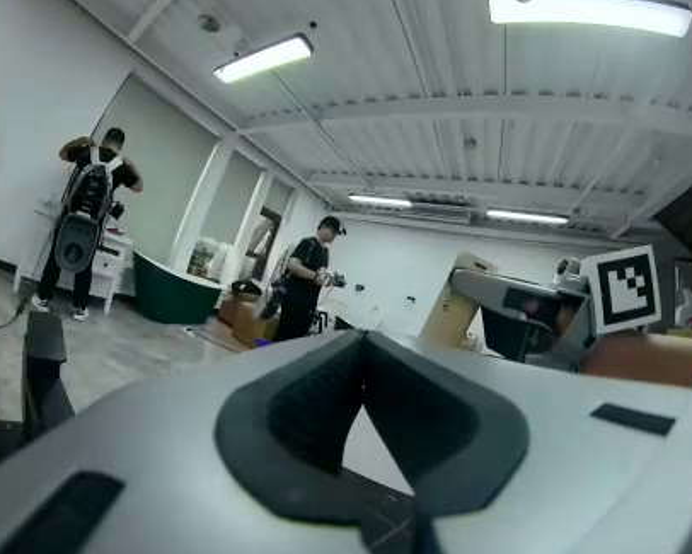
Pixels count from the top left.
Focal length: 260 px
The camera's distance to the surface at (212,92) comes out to 260 centimeters.
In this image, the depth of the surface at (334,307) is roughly 517 centimeters.
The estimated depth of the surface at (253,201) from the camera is 414 centimeters.
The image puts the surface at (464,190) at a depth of 333 centimeters.
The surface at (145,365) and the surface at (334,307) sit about 360 centimeters from each other.
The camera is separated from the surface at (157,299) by 267 centimeters.
